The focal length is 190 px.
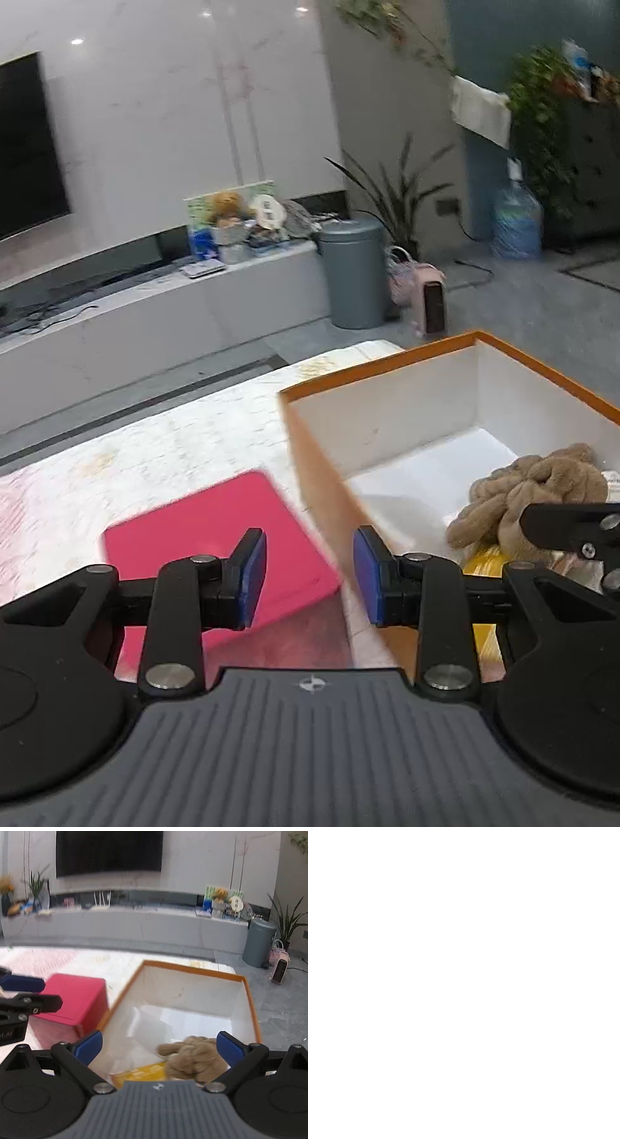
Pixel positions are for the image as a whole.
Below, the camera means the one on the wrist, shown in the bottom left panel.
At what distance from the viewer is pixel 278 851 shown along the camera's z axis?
1.254 metres

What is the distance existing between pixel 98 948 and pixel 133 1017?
1.517 meters

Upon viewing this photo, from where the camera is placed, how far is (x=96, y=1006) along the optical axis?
0.285m

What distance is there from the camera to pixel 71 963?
1.982 feet

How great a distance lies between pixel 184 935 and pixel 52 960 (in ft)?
4.400

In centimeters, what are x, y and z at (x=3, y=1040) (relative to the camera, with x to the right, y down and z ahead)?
(-10.4, 3.7, 9.7)

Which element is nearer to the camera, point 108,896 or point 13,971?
point 13,971

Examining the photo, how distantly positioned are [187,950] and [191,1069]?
5.210 ft

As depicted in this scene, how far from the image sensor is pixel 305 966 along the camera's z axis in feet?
5.336

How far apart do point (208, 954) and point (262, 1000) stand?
2.305 ft

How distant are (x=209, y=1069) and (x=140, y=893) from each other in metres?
1.950

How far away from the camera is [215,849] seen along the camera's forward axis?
1421 mm

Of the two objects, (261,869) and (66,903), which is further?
(66,903)

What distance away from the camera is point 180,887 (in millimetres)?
1705

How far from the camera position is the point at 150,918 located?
1.700 m

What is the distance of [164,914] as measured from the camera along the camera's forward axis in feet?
5.444

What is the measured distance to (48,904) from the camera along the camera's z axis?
195.6 cm

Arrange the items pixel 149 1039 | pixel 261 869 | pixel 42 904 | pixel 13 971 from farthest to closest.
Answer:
pixel 42 904 → pixel 261 869 → pixel 13 971 → pixel 149 1039

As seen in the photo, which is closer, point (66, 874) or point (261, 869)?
point (261, 869)

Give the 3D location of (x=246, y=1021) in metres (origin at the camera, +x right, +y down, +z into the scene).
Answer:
(0.155, 0.061, 0.290)

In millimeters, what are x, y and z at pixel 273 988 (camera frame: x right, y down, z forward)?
(910, 21, 1255)

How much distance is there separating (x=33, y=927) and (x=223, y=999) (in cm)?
237.4

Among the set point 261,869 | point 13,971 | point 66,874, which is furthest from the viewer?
point 66,874
